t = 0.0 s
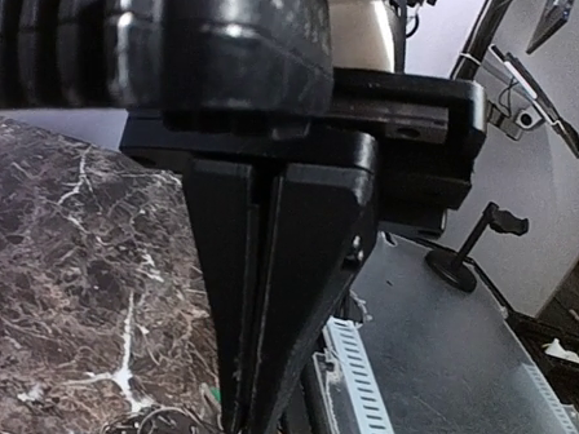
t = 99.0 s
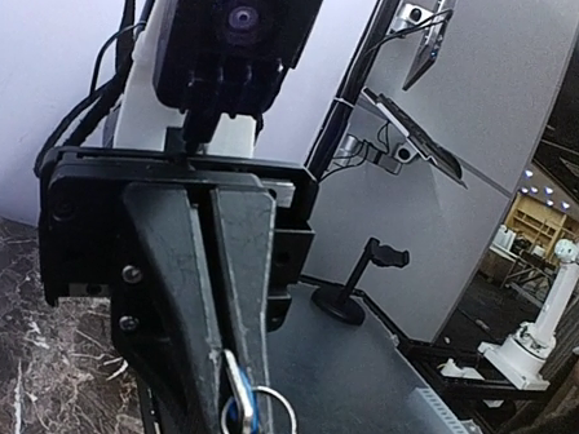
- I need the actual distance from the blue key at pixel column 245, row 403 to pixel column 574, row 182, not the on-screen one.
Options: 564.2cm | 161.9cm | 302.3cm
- 564.2cm
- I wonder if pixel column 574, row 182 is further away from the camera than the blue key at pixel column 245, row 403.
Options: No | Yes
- Yes
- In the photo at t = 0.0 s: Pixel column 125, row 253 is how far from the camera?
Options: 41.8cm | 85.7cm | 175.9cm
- 41.8cm
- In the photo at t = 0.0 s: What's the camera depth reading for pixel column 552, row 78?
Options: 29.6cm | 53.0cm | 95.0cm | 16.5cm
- 95.0cm
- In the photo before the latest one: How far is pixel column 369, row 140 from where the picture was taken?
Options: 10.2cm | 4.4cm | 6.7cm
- 10.2cm
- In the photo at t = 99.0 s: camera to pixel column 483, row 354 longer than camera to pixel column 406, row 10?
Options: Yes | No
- Yes
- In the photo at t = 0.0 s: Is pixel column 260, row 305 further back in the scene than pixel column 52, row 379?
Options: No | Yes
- No
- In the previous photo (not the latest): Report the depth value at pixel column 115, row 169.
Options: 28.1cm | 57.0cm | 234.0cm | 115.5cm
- 57.0cm
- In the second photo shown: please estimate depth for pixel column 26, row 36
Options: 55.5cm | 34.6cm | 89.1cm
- 55.5cm
